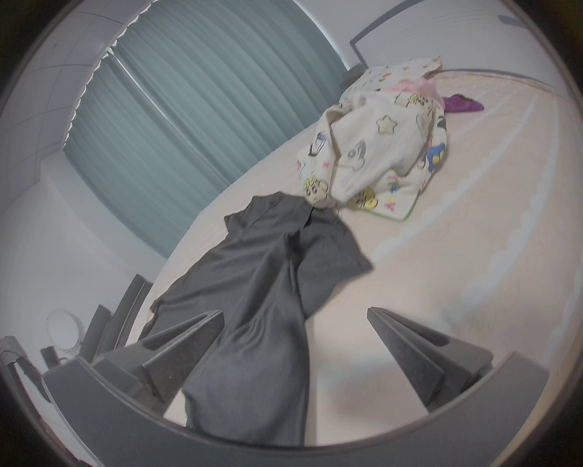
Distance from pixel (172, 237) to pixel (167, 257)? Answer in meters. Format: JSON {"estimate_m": 0.499}
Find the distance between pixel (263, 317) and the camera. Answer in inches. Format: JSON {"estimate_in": 5.9}
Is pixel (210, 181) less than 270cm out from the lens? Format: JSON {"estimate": true}
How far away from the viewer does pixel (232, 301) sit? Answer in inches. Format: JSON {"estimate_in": 7.7}
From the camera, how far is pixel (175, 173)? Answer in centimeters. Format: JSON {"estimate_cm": 143.0}
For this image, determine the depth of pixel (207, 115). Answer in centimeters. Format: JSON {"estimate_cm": 115.1}
